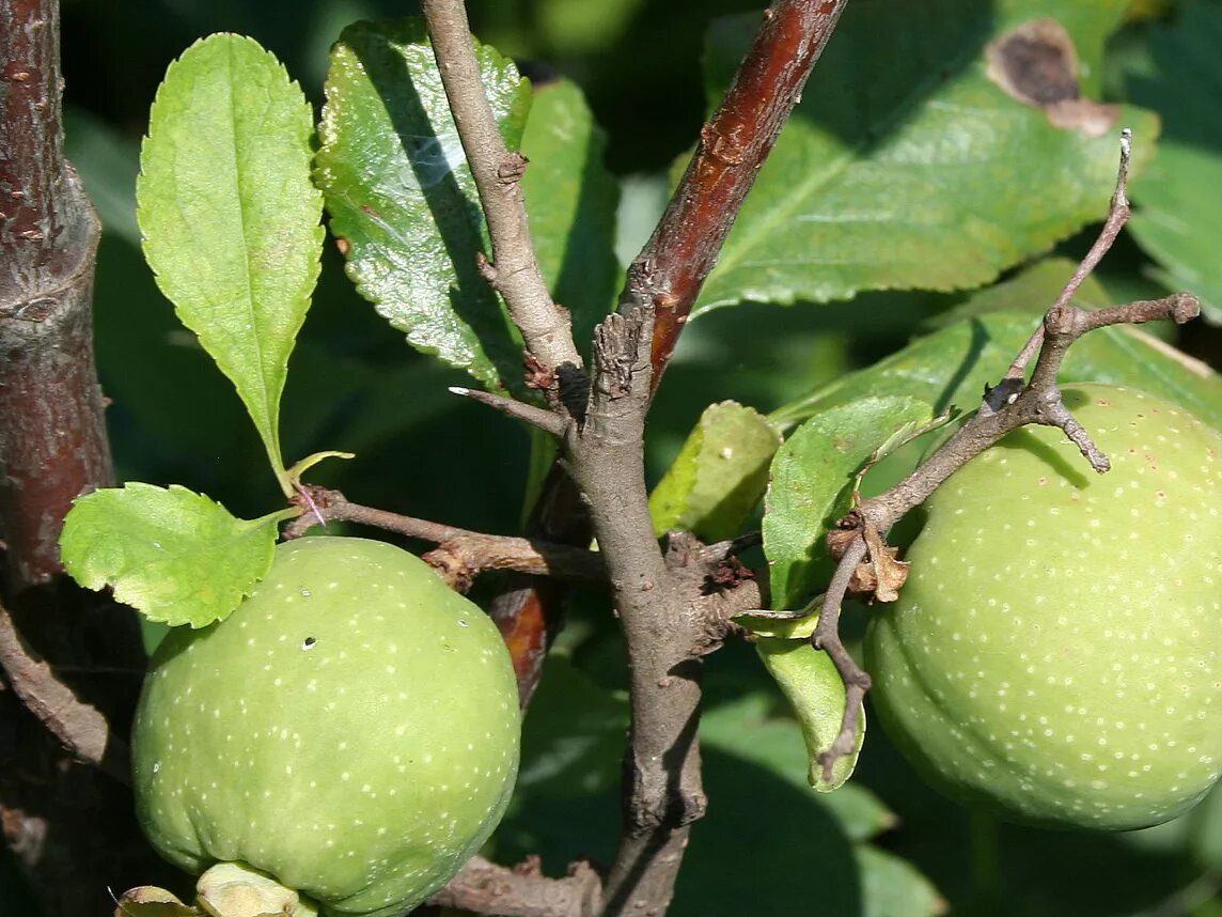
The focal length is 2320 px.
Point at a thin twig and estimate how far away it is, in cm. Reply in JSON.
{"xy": [983, 436], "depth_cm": 21.5}
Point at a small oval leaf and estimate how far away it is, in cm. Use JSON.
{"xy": [235, 214], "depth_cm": 22.5}
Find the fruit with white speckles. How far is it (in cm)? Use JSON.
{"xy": [1089, 619], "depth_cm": 21.0}
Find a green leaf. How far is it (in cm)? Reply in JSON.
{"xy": [1134, 367], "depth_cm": 26.6}
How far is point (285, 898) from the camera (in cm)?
20.9
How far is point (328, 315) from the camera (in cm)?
39.8
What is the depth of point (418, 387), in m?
0.341
